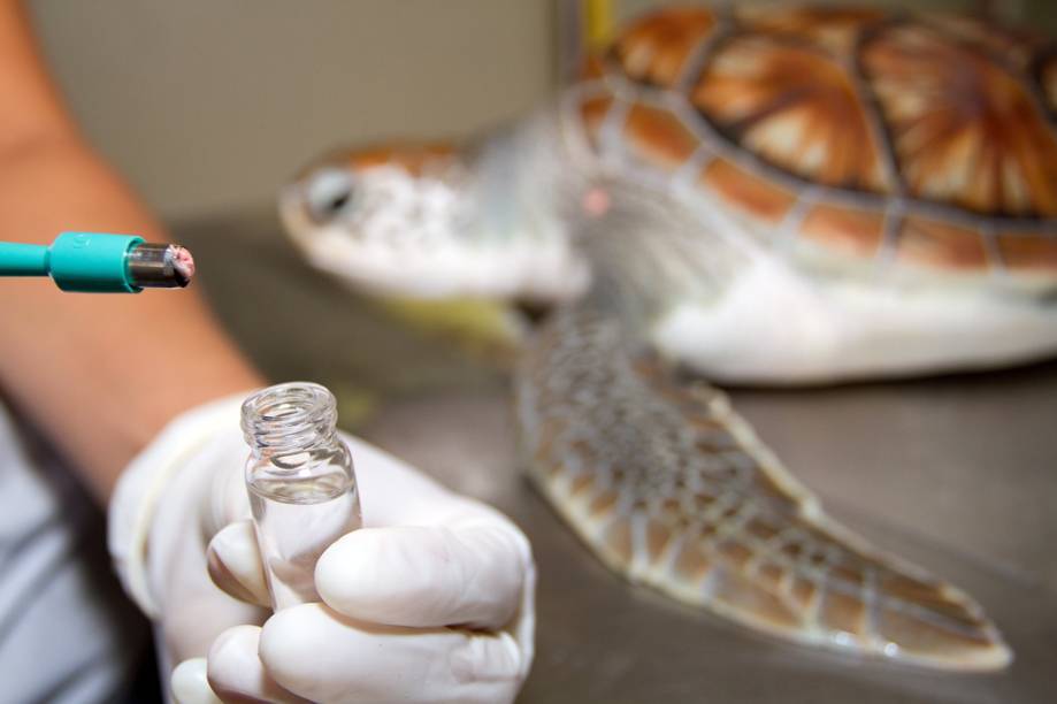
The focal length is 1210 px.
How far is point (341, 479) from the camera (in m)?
0.23
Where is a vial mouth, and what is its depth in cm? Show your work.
Location: (289, 416)
Edge pixels: (242, 426), (336, 407)
Apparent size = √((336 - 242)² + (426 - 407)²) = 96 px
Real size ≈ 1.7 cm
Depth = focal length · real size / apparent size = 1210 · 1.7 / 96 = 21.4 cm
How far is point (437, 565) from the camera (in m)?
0.25
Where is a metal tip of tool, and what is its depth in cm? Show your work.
Location: (161, 266)
Edge pixels: (129, 265), (193, 268)
Apparent size = √((193 - 129)² + (268 - 265)²) = 64 px
Real size ≈ 1.1 cm
Depth = focal length · real size / apparent size = 1210 · 1.1 / 64 = 20.8 cm
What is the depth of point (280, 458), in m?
0.22
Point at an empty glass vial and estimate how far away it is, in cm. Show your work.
Location: (297, 483)
Edge pixels: (295, 382), (299, 603)
Apparent size = √((299 - 295)² + (603 - 382)²) = 221 px
Real size ≈ 4.1 cm
Depth = focal length · real size / apparent size = 1210 · 4.1 / 221 = 22.4 cm
